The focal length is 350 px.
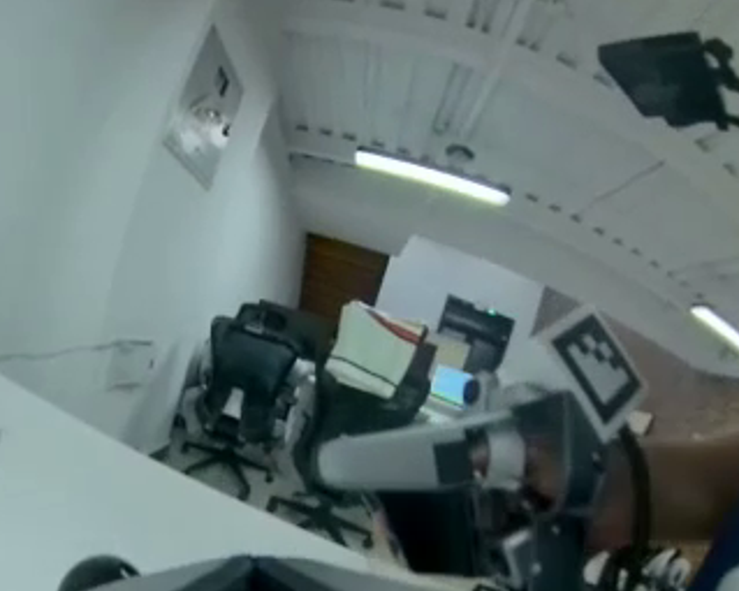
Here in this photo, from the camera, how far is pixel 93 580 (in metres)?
0.11

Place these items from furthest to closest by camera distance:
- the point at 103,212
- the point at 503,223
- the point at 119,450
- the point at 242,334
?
the point at 503,223 → the point at 242,334 → the point at 103,212 → the point at 119,450

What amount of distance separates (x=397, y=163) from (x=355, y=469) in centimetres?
280.9

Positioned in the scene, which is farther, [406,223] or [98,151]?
[406,223]

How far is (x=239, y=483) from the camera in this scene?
172.3 cm

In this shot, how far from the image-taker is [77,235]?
1.00 meters

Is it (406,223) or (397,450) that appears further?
(406,223)

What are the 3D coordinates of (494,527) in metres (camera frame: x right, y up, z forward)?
(0.072, -0.111, 0.160)

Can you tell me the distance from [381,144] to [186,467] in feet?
10.35

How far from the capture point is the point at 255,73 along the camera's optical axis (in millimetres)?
1755

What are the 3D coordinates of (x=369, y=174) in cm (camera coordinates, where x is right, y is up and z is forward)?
(3.5, 123.8, 377.0)

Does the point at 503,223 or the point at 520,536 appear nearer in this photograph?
the point at 520,536

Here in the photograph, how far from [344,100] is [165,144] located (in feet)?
6.58

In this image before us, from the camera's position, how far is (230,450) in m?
1.92

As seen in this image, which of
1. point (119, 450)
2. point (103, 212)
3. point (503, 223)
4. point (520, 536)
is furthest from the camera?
point (503, 223)

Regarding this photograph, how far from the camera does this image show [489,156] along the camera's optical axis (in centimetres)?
305.2

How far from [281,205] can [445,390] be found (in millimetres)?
2366

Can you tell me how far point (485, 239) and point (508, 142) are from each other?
49.48 inches

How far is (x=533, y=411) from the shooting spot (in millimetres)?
162

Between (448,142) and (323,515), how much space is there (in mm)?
2924

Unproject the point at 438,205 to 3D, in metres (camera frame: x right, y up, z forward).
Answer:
(0.719, 0.919, 3.822)

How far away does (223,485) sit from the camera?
5.412 feet

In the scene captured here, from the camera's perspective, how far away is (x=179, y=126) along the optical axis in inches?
47.40
